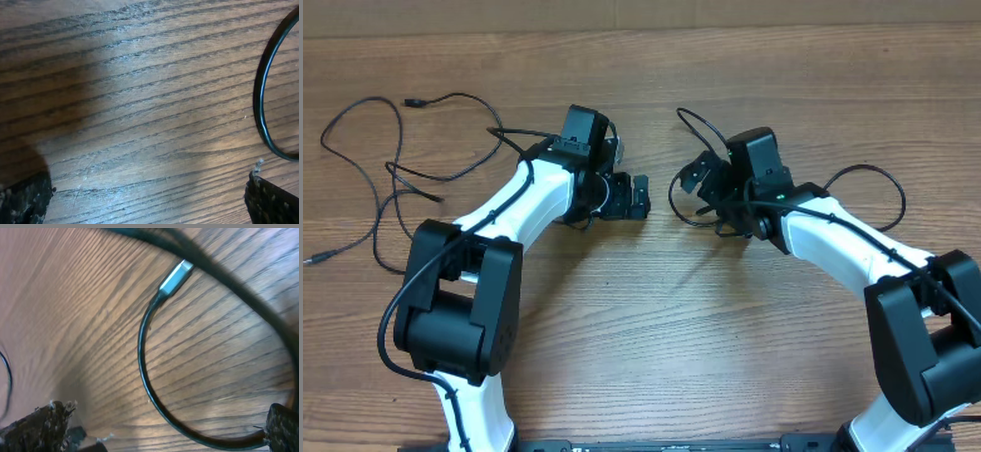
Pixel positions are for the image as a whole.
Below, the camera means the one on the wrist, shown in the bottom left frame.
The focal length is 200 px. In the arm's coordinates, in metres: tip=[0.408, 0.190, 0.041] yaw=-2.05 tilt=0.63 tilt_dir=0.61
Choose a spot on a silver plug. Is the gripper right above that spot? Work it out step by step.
Silver plug: at (175, 278)
Where the gripper would land: (210, 381)
Gap right in the image ≈ -0.024 m
Gap up in the image ≈ 0.069 m
Image right, in the arm's axes = (cos(yaw), sin(yaw)) = (cos(-2.05), sin(-2.05)) = (-0.461, -0.887)
Image up, in the arm's axes = (-sin(yaw), cos(yaw)) = (0.887, -0.461)
Move = gap right · image right + gap up · image up = -0.024 · (-0.461, -0.887) + 0.069 · (0.887, -0.461) = (0.072, -0.011) m
New position = tip + move = (0.408, 0.190) + (0.072, -0.011) = (0.480, 0.179) m
Distance to move = √(0.072² + (-0.011)²) = 0.073 m
Lined up (within 0.02 m)? 0.073 ≥ 0.02, so no
